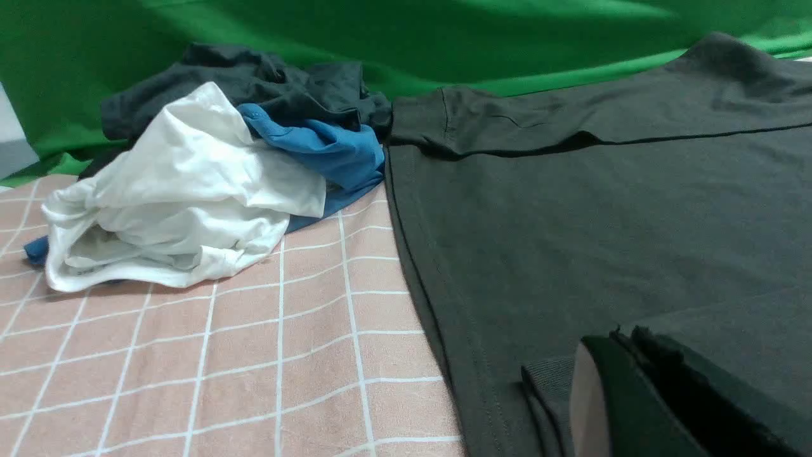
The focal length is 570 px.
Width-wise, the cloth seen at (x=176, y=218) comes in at 4.5 inches.
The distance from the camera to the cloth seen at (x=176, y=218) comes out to 16.4 inches.
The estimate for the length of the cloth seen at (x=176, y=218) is 7.0 inches.
